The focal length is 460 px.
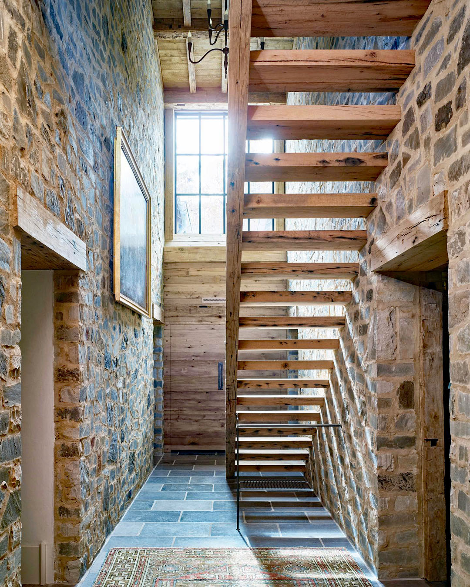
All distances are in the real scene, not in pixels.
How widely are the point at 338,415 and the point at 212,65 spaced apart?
510 cm

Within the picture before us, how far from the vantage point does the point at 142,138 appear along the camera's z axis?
4871 millimetres

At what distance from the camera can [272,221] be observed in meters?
6.97

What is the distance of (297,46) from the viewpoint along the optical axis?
5.48 m

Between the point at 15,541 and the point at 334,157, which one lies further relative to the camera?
the point at 334,157

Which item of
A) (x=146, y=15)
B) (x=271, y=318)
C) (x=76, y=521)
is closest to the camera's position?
(x=76, y=521)

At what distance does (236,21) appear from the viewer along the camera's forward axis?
6.49 feet

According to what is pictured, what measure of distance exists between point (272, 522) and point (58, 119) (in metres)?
3.24

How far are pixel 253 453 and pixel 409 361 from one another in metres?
2.53

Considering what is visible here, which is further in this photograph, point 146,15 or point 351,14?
point 146,15

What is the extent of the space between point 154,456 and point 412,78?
5.22 meters

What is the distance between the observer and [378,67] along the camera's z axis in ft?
7.29

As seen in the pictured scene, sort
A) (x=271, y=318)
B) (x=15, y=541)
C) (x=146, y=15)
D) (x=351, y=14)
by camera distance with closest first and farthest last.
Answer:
(x=15, y=541) → (x=351, y=14) → (x=271, y=318) → (x=146, y=15)

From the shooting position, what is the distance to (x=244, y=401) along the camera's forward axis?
13.9 ft

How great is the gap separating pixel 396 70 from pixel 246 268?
156 centimetres

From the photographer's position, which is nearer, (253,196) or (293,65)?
(293,65)

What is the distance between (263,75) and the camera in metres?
2.25

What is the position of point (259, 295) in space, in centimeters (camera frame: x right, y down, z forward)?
(19, 2, 351)

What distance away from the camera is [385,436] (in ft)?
8.93

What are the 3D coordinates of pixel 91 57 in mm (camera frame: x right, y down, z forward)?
(-903, -1490, 2922)

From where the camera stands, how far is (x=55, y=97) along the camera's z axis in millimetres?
2234

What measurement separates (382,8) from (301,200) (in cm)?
103

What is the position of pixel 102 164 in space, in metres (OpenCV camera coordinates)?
(-0.91, -0.88, 3.18)
